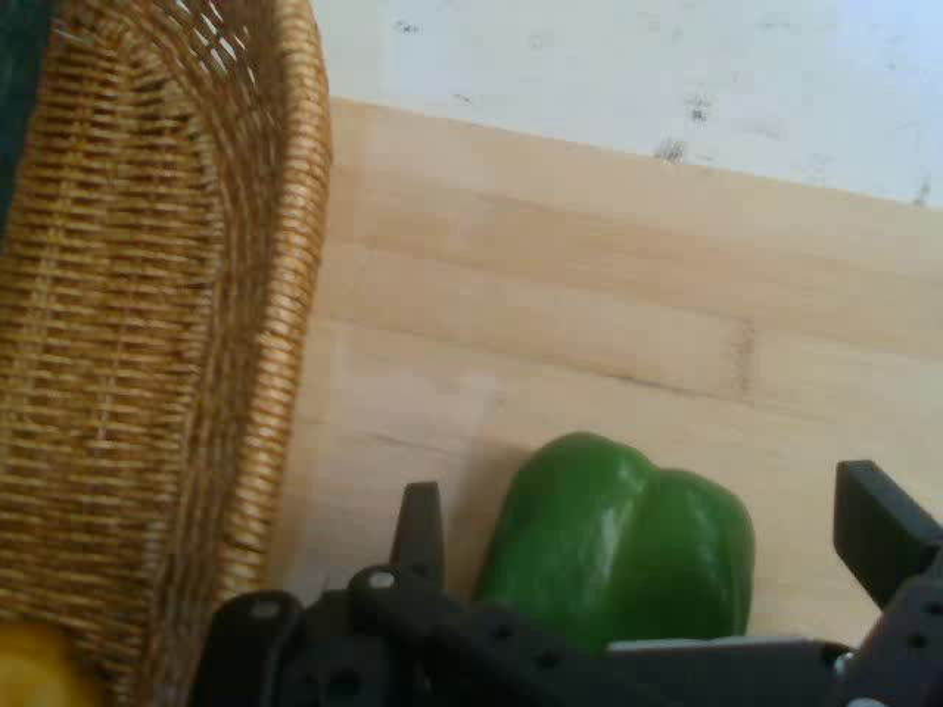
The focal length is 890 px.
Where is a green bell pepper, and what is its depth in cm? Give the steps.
Location: (616, 548)
Edge pixels: (504, 507), (749, 605)
Apparent size = √((749 − 504)² + (605 − 507)²) = 264 px
True size ≈ 5.8 cm
Distance from the camera = focal length × true size / apparent size = 890 × 5.8 / 264 = 19.6 cm
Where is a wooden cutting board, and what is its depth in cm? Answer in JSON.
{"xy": [525, 290], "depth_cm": 26.7}
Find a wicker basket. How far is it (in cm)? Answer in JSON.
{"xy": [162, 249], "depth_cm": 26.7}
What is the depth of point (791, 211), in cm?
27.0
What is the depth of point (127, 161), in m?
0.271
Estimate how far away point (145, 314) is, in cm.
26.3
